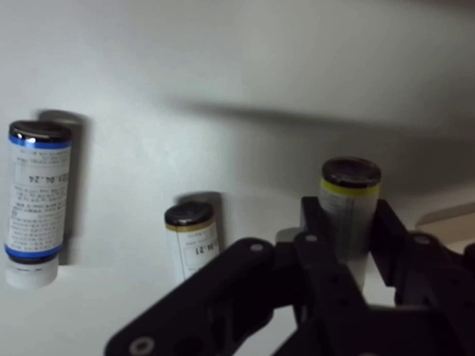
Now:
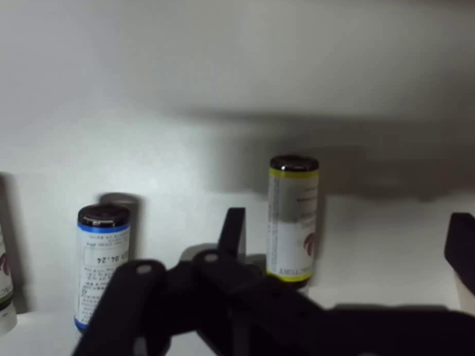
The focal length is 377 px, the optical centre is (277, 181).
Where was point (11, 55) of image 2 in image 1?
out of view
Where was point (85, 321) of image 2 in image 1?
[15, 246]
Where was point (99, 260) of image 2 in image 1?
[31, 178]
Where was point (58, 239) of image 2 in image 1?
out of view
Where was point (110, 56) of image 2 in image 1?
out of view
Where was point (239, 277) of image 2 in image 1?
on the gripper
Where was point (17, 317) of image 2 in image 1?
out of view
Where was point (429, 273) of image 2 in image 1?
hidden
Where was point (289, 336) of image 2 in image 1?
on the gripper
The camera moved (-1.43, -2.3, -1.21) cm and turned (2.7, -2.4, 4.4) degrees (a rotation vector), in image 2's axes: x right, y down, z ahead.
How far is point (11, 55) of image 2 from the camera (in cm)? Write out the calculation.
Match in image 1: out of view, so can't triangulate
Estimated depth: about 17.5 cm
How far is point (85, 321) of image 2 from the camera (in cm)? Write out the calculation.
Match in image 1: (15, 246)
Lens distortion: small
Corrected for the turn = (15, 246) rotated by (-2.7, 2.4, -4.4) degrees = (41, 281)
Parallax in x = 41 - 85 = -44 px
Pixels from centre = 41 - 277 = -236 px
Depth = (focal length * move right - pixels from centre * move ahead) / parallax = (377 * (-1.43) - (-236) * (-1.21)) / (-44) = (-539.11 - 285.56) / (-44) = -824.67 / (-44) = 18.7 cm
